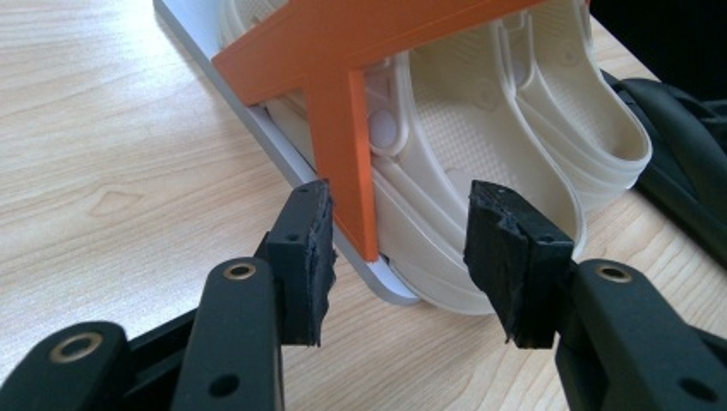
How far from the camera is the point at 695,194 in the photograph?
293mm

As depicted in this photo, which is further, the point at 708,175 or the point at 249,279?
the point at 708,175

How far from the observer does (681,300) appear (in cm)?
26.7

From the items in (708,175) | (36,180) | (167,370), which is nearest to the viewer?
(167,370)

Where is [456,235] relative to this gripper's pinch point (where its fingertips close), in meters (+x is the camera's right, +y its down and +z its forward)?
(0.027, 0.010, 0.037)

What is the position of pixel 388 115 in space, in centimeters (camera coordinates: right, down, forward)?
(1.0, -3.6, 14.9)

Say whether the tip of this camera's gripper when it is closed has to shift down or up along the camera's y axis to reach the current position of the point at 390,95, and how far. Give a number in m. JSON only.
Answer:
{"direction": "up", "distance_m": 0.046}

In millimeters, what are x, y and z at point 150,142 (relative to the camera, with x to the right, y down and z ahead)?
(-108, -32, 187)

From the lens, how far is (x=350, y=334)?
6.80 inches

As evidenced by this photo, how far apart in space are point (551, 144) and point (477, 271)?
147 mm

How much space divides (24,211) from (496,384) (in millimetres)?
227

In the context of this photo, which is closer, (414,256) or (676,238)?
(414,256)

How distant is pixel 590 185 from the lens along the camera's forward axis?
8.48 inches

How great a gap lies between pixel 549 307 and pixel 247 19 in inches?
7.69

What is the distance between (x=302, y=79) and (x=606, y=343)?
13.8 centimetres

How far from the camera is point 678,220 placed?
1.044 feet

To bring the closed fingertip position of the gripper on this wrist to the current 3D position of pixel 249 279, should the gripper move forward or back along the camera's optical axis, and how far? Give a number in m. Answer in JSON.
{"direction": "back", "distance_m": 0.042}

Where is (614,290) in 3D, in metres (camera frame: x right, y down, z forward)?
(0.044, 0.015, 0.065)

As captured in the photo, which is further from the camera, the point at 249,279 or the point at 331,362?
the point at 331,362

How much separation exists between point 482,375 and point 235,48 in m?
0.205

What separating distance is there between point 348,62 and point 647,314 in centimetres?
11.2

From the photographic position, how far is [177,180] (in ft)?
0.598

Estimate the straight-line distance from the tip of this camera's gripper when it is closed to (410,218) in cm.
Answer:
4.7

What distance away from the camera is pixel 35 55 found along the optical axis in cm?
18.9

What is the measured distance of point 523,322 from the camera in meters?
0.080

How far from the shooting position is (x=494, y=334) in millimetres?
199

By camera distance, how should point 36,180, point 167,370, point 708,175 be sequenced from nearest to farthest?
point 167,370, point 36,180, point 708,175
